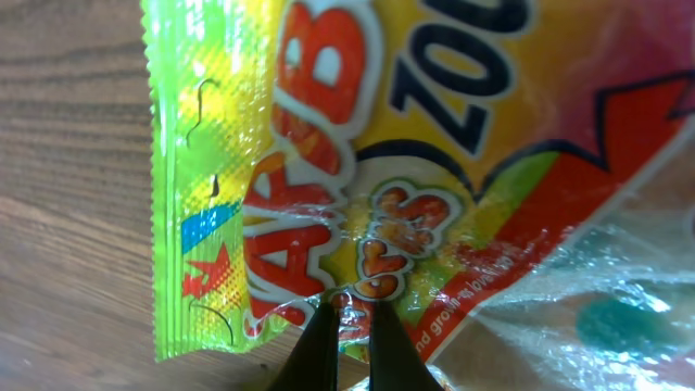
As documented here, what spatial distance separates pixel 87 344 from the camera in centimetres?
23.4

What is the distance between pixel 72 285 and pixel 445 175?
0.210 meters

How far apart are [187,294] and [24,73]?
0.086m

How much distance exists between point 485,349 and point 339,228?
65 millimetres

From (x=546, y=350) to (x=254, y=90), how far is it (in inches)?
4.09

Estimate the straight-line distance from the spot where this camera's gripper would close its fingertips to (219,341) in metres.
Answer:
0.037

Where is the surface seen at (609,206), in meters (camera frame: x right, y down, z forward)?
(0.052, 0.002, 0.070)

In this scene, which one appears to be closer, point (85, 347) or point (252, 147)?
point (252, 147)

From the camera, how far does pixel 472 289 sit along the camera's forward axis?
0.286 ft

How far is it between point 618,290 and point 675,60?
0.170 feet

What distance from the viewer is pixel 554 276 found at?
82 millimetres

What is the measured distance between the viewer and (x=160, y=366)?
0.709 ft

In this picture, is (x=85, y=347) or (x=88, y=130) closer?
(x=88, y=130)

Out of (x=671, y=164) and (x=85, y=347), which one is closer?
(x=671, y=164)

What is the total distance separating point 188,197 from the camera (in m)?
0.082

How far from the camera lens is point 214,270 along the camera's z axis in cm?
9.1

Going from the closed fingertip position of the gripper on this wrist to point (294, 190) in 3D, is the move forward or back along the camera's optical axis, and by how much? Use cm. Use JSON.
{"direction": "back", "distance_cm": 2.2}

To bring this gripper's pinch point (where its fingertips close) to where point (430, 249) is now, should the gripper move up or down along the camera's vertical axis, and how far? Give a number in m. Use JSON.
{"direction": "up", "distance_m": 0.022}

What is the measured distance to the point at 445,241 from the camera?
0.078m

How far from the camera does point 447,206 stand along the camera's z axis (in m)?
0.073

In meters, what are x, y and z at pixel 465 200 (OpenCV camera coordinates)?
(0.023, 0.001, 0.072)

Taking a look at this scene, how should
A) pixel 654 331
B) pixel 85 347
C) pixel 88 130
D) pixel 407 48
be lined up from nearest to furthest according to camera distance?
pixel 407 48, pixel 654 331, pixel 88 130, pixel 85 347

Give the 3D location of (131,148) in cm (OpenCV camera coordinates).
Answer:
(-6.9, -1.5, 11.1)

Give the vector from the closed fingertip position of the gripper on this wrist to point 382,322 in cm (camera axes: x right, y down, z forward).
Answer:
(0.8, -0.6, -1.8)

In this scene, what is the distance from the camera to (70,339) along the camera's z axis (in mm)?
240

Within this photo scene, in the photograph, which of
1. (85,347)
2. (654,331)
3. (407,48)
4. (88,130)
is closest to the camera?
(407,48)

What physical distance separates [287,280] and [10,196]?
0.495 feet
